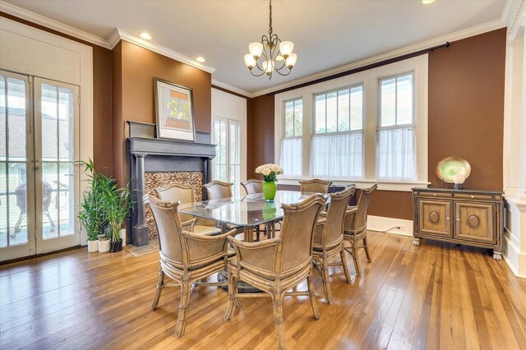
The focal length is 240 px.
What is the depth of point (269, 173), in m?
2.771
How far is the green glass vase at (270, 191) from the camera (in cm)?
276.8
